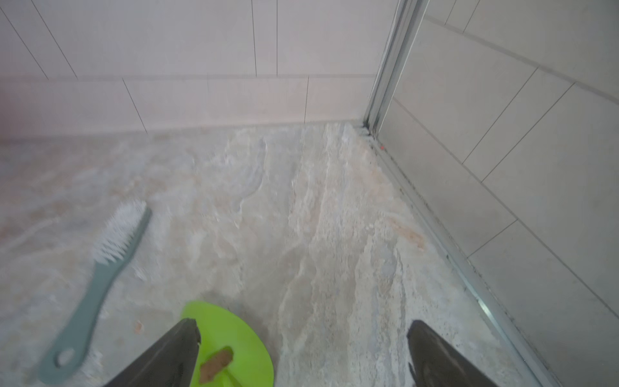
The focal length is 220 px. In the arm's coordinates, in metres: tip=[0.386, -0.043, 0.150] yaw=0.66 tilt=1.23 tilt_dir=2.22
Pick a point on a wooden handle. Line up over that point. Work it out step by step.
Wooden handle: pixel (218, 362)
Going straight down, the gripper lands at: (295, 379)
Offset right in the picture ≈ -0.066 m
Offset up in the picture ≈ 0.008 m
Picture right, in the arm's axes = (cos(yaw), sin(yaw)) = (cos(0.66), sin(0.66)) = (0.790, 0.613)
Picture up, in the arm's axes = (-sin(yaw), cos(yaw)) = (-0.613, 0.790)
Move = offset right × picture right + offset up × picture up = -0.066 × (0.790, 0.613) + 0.008 × (-0.613, 0.790) = (-0.057, -0.034) m
Goal = tip + move = (0.386, -0.043) + (-0.057, -0.034) = (0.329, -0.077) m
Length of the move = √((-0.057)² + (-0.034)²) = 0.066 m
Lined up to begin with (within 0.02 m)? 0.066 ≥ 0.02, so no
